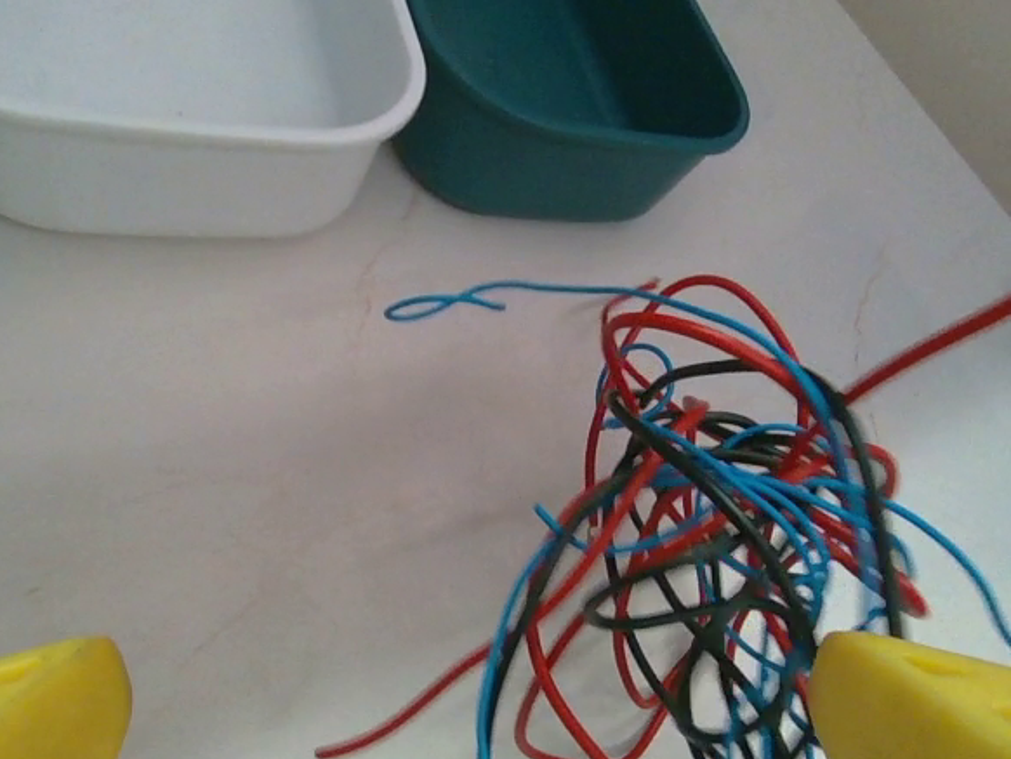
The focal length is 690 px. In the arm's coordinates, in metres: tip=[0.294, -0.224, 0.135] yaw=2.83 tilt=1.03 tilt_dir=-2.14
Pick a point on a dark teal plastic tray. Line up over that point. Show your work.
Dark teal plastic tray: at (522, 122)
Where the gripper would land: (302, 742)
Gap right in the picture ≈ 0.044 m
Gap up in the picture ≈ 0.197 m
Picture right, in the arm's axes = (cos(yaw), sin(yaw)) = (cos(2.83), sin(2.83)) = (-0.952, 0.307)
Picture up, in the arm's axes = (-sin(yaw), cos(yaw)) = (-0.307, -0.952)
Move = gap right * picture right + gap up * picture up = 0.044 * (-0.952, 0.307) + 0.197 * (-0.307, -0.952) = (-0.102, -0.174) m
New position = tip + move = (0.294, -0.224) + (-0.102, -0.174) = (0.192, -0.398) m
Distance to move = sqrt((-0.102)^2 + (-0.174)^2) = 0.202 m
Lined up already (within 0.02 m)? 0.202 >= 0.02, so no
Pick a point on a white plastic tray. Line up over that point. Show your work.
White plastic tray: at (237, 70)
Where the gripper would land: (302, 742)
Gap right in the picture ≈ -0.058 m
Gap up in the picture ≈ 0.254 m
Picture right, in the arm's axes = (cos(yaw), sin(yaw)) = (cos(2.83), sin(2.83)) = (-0.952, 0.307)
Picture up, in the arm's axes = (-sin(yaw), cos(yaw)) = (-0.307, -0.952)
Move = gap right * picture right + gap up * picture up = -0.058 * (-0.952, 0.307) + 0.254 * (-0.307, -0.952) = (-0.023, -0.260) m
New position = tip + move = (0.294, -0.224) + (-0.023, -0.260) = (0.271, -0.484) m
Distance to move = sqrt((-0.023)^2 + (-0.260)^2) = 0.261 m
Lined up already (within 0.02 m)? 0.261 >= 0.02, so no
